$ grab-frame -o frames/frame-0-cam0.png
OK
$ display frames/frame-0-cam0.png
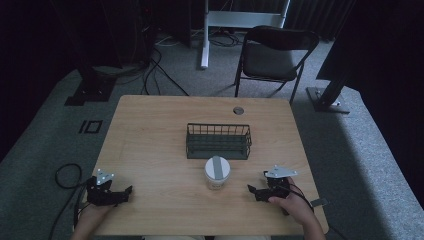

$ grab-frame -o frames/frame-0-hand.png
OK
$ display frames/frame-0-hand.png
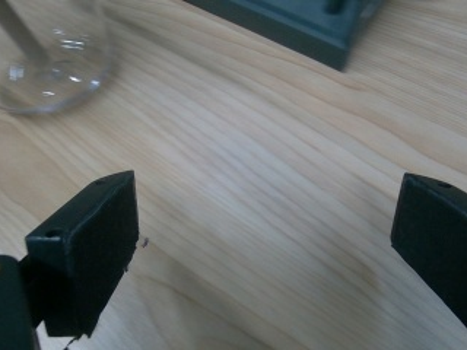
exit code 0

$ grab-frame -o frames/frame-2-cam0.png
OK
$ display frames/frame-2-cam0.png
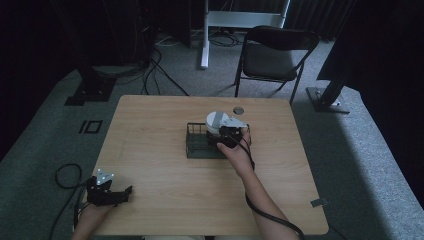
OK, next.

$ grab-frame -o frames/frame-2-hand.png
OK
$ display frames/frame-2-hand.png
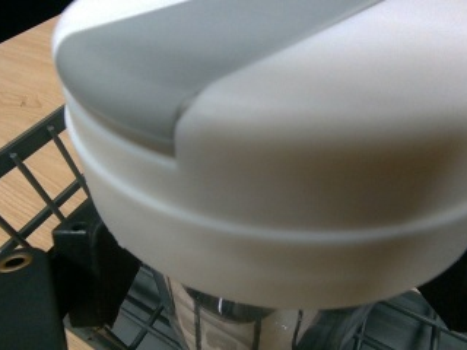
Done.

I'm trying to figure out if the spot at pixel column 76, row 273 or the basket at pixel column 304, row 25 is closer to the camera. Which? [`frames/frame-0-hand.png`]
The spot at pixel column 76, row 273 is closest.
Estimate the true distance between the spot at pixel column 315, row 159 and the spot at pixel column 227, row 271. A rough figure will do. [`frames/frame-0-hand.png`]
They're about 6 cm apart.
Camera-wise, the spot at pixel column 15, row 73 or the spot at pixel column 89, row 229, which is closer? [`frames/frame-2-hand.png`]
The spot at pixel column 89, row 229.
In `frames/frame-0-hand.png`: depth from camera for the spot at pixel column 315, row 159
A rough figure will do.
14 cm.
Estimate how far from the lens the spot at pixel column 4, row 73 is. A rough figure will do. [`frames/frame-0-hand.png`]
Close to 16 cm.
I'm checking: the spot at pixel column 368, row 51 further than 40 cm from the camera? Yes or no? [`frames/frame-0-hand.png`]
no
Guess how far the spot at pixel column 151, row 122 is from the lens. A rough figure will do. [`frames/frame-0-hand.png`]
About 15 cm from the camera.
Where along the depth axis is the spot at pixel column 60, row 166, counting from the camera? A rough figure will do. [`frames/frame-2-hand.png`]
It's roughly 26 cm from the lens.
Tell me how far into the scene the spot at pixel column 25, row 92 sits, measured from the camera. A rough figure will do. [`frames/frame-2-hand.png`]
Approximately 33 cm.
